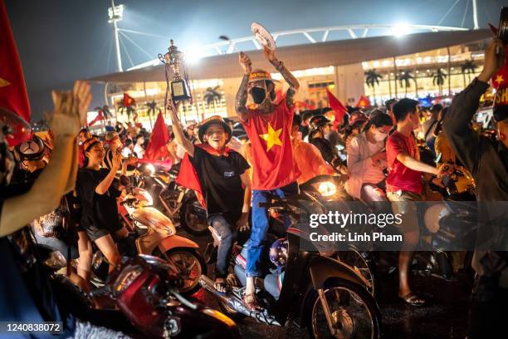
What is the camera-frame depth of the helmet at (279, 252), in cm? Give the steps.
Edges: (280, 238), (278, 269)
Real size parallel to the image plane ≈ 26.8 cm
Apparent size = √((280 − 278)² + (269 − 238)²) = 31 px
Focal length ≈ 440 px
Depth = focal length × real size ÷ apparent size = 440 × 26.8 ÷ 31 = 380.4 cm
